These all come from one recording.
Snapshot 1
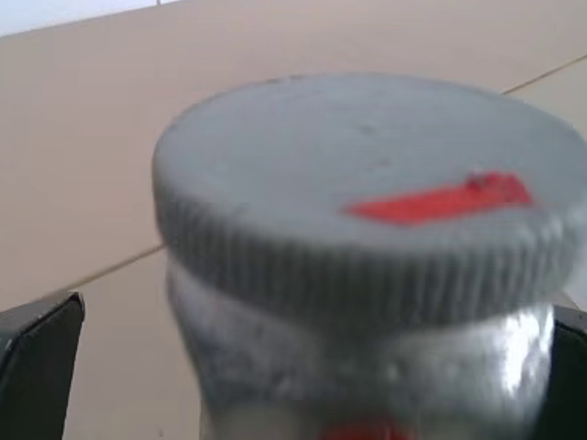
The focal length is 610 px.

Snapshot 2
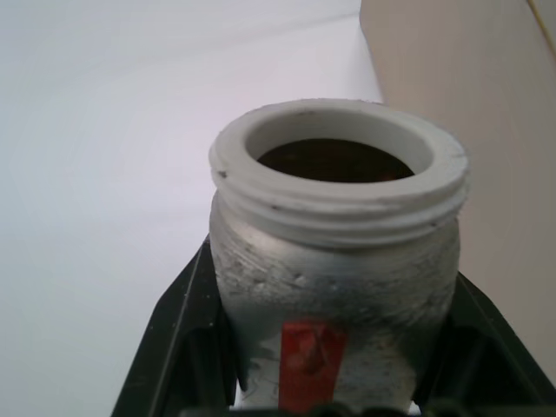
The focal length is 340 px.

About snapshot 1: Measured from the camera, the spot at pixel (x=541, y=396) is 6.8 centimetres away.
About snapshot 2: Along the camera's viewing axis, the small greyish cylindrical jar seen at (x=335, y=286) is 5.3 centimetres out.
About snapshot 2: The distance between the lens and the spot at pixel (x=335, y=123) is 6.6 centimetres.
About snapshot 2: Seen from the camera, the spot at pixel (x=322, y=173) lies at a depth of 7.1 centimetres.
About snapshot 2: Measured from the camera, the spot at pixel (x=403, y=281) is 5.4 centimetres away.
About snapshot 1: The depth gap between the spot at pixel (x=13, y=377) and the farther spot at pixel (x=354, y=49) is 42.1 centimetres.
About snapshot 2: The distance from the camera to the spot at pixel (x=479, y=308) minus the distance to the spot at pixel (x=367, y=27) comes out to -66.0 centimetres.
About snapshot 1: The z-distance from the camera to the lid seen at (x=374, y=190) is 5.9 centimetres.
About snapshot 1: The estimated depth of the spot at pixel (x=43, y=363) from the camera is 7.6 centimetres.
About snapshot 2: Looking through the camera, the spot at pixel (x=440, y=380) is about 6.5 centimetres away.
